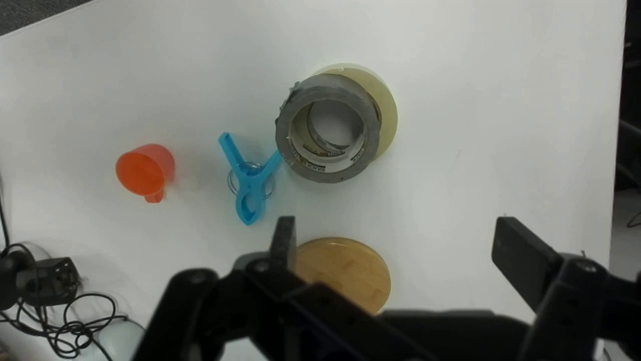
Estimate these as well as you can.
Could the gripper sweep through the whole left half of the photo and hit the orange cup?
Answer: yes
After swapping the blue clamp with the orange cup, is the orange cup on the left or right side of the blue clamp, as seen by the camera?
Answer: right
